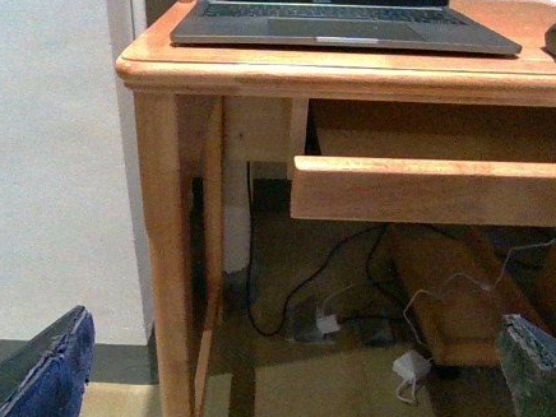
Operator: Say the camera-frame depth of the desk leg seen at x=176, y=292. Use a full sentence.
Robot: The range from the camera to the desk leg seen at x=176, y=292 is 52.8 centimetres.
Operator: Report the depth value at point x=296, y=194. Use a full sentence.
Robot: Along the camera's viewing axis, point x=296, y=194 is 37.3 centimetres out.
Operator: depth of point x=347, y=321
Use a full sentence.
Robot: From the viewpoint of this photo, point x=347, y=321 is 119.7 centimetres away.
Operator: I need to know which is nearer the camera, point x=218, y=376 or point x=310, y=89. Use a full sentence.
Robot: Between point x=218, y=376 and point x=310, y=89, the one more in the foreground is point x=310, y=89.
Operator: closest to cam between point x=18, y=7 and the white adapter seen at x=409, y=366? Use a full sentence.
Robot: Between point x=18, y=7 and the white adapter seen at x=409, y=366, the one more in the foreground is point x=18, y=7.
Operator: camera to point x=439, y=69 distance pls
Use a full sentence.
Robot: The depth of point x=439, y=69 is 41.0 centimetres.
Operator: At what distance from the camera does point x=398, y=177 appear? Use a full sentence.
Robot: The scene depth at point x=398, y=177 is 36.3 centimetres.
